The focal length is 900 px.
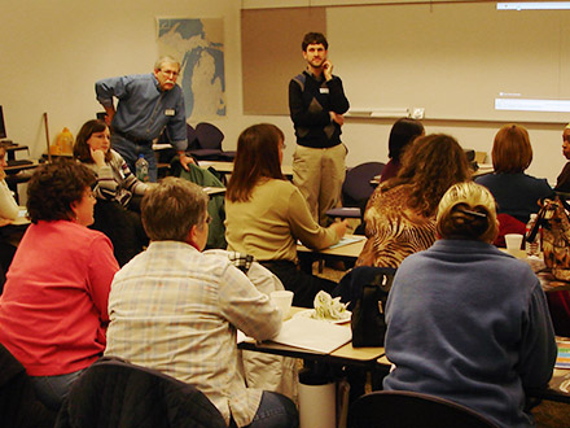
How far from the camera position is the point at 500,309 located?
92.6 inches

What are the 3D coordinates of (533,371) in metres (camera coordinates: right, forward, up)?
(0.67, 2.42, -0.43)

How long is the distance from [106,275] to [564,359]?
157 centimetres

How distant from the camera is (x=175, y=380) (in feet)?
7.62

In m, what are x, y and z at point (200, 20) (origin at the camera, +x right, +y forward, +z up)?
(-1.02, 10.84, 2.33)

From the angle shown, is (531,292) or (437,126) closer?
(531,292)

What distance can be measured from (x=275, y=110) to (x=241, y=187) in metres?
7.09

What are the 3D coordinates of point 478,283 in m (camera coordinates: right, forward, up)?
(0.52, 2.39, -0.19)

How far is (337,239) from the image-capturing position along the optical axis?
4.49m

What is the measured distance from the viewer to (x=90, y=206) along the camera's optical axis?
3.46 metres

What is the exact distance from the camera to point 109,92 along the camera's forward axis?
23.6ft

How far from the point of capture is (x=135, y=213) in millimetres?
6096

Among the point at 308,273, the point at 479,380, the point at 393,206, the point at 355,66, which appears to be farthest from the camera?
the point at 355,66

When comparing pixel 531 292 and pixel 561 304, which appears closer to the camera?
pixel 531 292

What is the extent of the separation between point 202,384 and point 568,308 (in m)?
1.97

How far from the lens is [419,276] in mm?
2469

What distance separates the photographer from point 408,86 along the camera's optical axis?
10223 mm

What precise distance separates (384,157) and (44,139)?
3872 millimetres

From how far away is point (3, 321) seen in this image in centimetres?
319

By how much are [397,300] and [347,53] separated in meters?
8.40

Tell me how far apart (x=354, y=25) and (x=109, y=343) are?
8.37 m

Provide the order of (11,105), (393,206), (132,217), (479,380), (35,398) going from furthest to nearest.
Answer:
1. (11,105)
2. (132,217)
3. (393,206)
4. (35,398)
5. (479,380)

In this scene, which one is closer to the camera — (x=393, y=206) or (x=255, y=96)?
(x=393, y=206)
